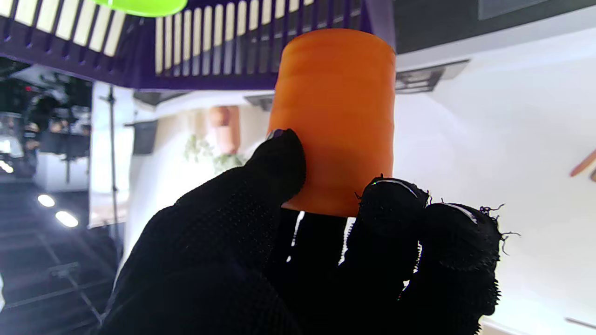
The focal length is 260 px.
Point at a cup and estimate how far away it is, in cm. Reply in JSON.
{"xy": [335, 111], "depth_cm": 11.8}
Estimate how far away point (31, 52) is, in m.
0.326
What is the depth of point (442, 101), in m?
0.418
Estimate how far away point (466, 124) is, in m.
0.396
